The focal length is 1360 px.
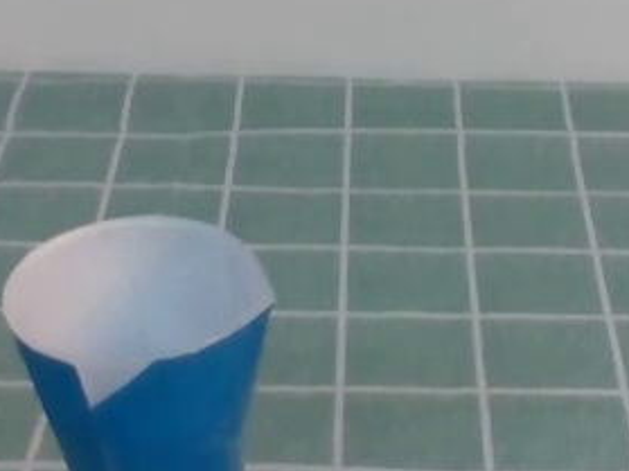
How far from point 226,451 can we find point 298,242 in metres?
0.23

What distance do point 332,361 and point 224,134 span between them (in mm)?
159

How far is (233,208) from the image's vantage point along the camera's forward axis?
56.3 cm

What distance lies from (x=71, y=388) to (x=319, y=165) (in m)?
0.30

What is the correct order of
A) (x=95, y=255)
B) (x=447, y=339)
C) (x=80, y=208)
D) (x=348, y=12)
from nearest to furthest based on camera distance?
1. (x=95, y=255)
2. (x=447, y=339)
3. (x=80, y=208)
4. (x=348, y=12)

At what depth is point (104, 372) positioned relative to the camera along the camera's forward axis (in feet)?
0.96

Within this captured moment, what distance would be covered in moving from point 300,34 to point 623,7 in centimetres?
14.7

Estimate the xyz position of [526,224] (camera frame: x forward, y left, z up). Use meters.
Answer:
(0.551, -0.086, 0.005)

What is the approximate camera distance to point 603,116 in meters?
0.62

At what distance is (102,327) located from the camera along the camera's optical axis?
33.1 cm

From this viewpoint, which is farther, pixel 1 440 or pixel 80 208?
pixel 80 208

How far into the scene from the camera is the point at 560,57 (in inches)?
25.02

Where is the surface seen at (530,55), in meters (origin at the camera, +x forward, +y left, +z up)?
(0.635, -0.101, 0.084)

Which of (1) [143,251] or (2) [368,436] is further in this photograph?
(2) [368,436]

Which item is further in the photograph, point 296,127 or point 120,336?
point 296,127

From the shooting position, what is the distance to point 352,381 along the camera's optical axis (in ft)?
1.57

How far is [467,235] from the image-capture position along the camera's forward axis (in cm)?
54.6

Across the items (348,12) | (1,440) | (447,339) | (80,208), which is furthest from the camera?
(348,12)

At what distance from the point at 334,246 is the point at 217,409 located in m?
0.24

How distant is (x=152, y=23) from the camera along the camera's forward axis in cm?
63.4

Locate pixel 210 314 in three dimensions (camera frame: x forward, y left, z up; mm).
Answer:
(325, 25, -19)

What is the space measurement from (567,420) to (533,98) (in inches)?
8.37

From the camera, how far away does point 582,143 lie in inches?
23.58
